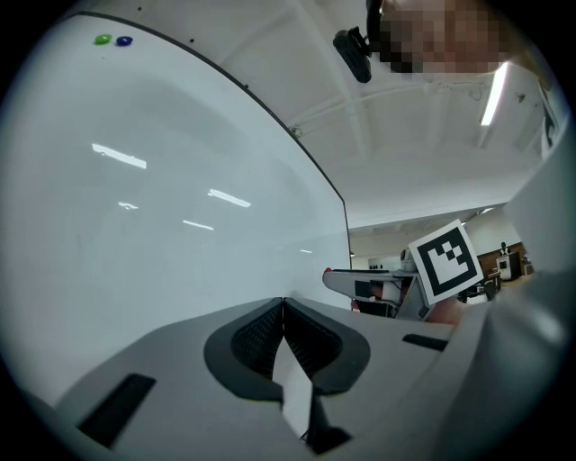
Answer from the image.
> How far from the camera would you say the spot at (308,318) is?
7 cm
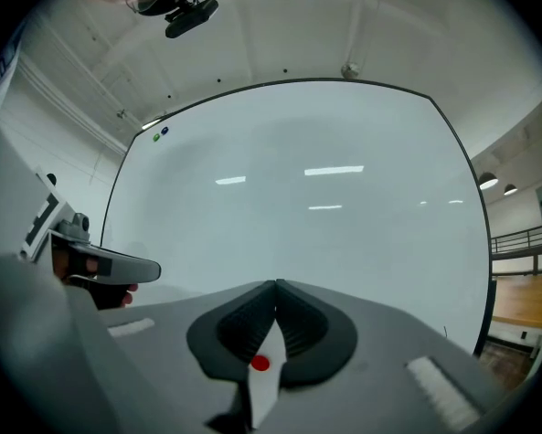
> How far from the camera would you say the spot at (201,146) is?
28 cm
